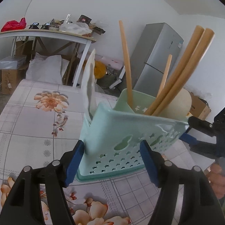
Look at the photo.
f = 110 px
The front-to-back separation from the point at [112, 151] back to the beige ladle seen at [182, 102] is 0.027 m.
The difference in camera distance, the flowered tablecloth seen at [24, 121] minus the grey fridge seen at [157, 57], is -1.374 m.
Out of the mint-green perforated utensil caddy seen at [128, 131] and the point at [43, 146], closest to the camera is the mint-green perforated utensil caddy seen at [128, 131].
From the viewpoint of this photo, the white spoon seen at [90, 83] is 0.081 m away.
